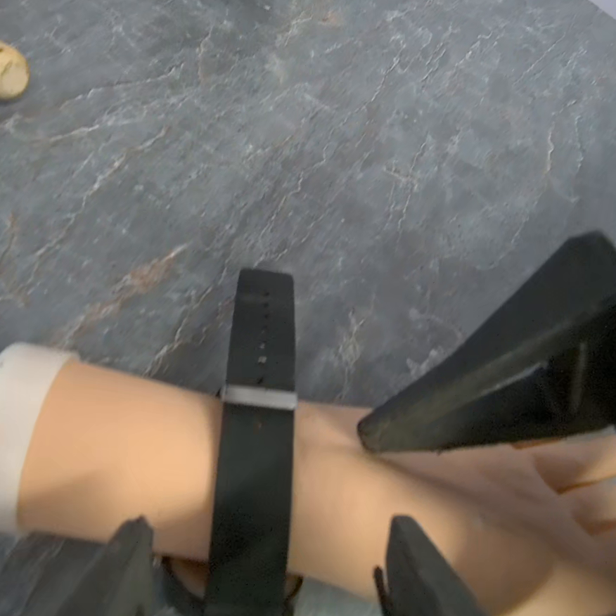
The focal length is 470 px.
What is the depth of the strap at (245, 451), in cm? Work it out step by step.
Actual size ≈ 1.9 cm
Opposite edges: (218, 449), (293, 455)
Size in pixels = √((293 - 218)² + (455 - 449)²) = 75 px
Distance = focal length × actual size / size in pixels = 470 × 1.9 / 75 = 11.9 cm
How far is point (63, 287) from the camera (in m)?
0.192
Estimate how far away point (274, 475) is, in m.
0.117
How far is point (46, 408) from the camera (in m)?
0.119
